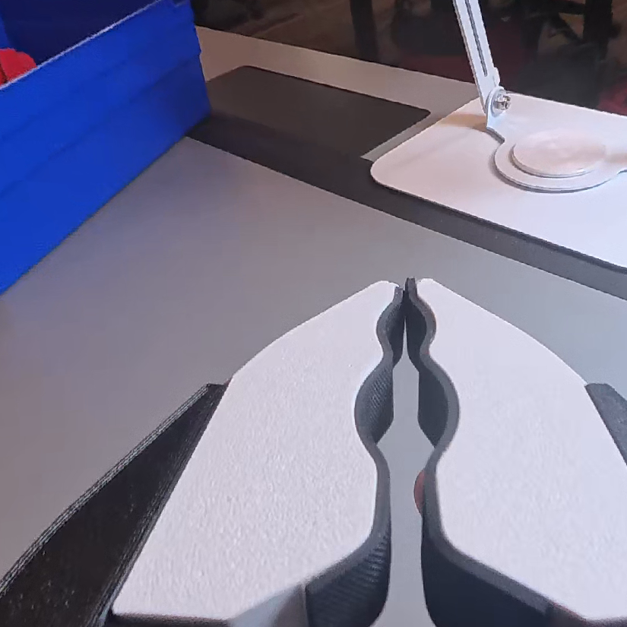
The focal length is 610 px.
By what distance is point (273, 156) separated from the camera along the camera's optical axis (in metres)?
0.488

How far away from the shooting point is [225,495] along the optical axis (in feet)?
0.261

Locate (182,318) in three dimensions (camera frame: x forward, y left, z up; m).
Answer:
(0.354, 0.068, -0.003)

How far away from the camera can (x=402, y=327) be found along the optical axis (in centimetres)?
12.0

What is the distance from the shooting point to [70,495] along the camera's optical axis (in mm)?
276

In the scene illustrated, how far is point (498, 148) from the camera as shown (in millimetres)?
413

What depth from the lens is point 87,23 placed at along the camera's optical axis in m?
0.576

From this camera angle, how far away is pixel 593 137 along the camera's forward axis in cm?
39.5

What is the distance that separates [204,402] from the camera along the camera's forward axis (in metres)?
0.097

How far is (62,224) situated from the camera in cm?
44.1
